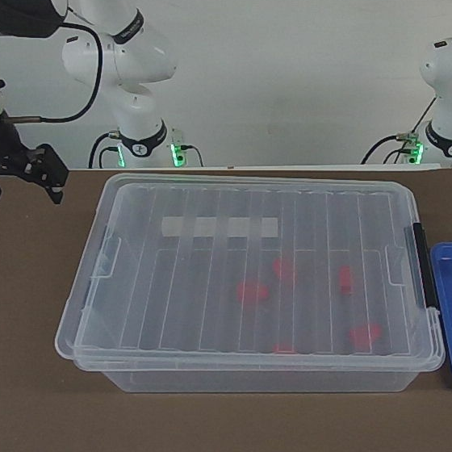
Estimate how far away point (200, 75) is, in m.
1.713
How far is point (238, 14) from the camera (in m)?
1.549
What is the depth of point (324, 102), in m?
1.835
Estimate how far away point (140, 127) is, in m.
1.235
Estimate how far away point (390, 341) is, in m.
0.783
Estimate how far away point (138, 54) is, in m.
1.076
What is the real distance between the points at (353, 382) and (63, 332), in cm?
50.4
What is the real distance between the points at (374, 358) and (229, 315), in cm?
23.9
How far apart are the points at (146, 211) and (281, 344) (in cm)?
37.3
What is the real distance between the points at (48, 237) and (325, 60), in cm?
108.4
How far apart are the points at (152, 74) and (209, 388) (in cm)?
70.8
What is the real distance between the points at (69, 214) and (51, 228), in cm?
5.3
